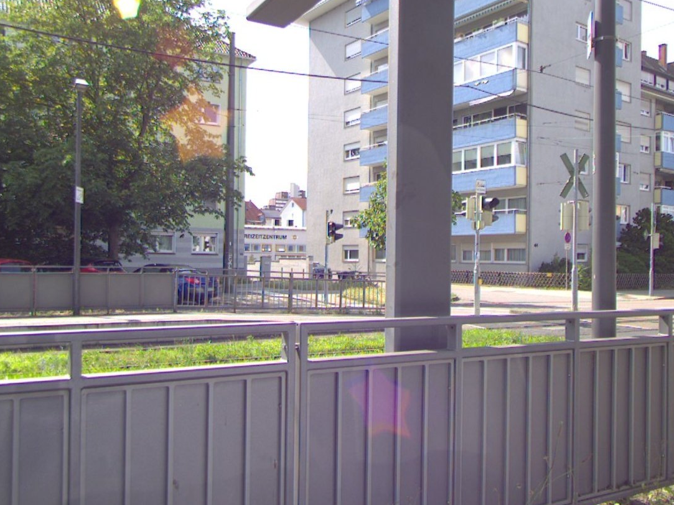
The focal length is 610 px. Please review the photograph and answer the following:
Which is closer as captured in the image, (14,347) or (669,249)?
(14,347)

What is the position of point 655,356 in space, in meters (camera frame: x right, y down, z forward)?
(4.72, 1.49, 9.33)

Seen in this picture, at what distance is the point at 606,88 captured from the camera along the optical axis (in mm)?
3280

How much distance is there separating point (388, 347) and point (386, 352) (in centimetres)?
84

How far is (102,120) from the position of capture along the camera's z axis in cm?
2200

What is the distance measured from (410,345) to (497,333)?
2447 millimetres

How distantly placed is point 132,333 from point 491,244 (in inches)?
1248

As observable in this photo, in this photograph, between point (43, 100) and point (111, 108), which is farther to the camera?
point (43, 100)

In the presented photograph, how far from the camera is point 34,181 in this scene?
66.9 ft

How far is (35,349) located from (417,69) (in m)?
8.11

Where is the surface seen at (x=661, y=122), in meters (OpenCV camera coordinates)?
(24.52, -9.50, 47.49)

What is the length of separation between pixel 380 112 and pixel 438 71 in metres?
0.31

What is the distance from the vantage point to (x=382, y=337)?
35.6ft

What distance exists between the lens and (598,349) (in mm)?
9903

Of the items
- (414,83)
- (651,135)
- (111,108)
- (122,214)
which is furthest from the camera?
(651,135)

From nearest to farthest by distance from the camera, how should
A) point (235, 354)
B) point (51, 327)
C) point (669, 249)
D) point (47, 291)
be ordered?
point (235, 354)
point (51, 327)
point (47, 291)
point (669, 249)

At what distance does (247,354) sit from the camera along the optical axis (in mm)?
8735

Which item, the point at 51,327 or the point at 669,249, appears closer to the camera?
the point at 51,327

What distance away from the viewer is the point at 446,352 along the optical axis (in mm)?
9395

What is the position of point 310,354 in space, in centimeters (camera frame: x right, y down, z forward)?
(-40, 145, 907)

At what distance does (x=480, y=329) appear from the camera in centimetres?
1233

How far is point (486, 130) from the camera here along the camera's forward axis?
123 ft

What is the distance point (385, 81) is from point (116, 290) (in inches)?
450
